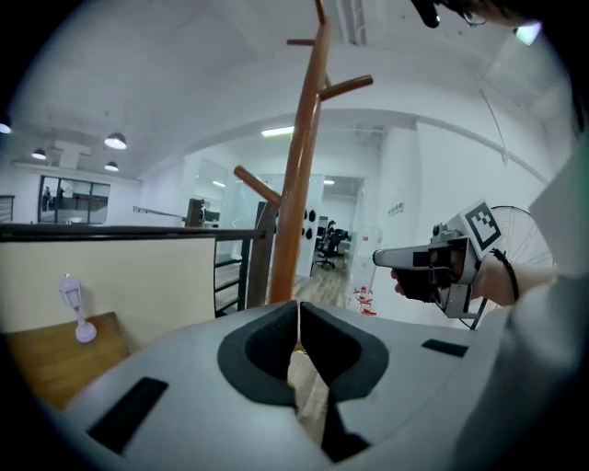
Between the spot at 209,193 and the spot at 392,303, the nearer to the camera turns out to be the spot at 392,303.
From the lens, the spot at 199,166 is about 2.56 m away.
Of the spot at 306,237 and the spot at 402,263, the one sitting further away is the spot at 306,237.
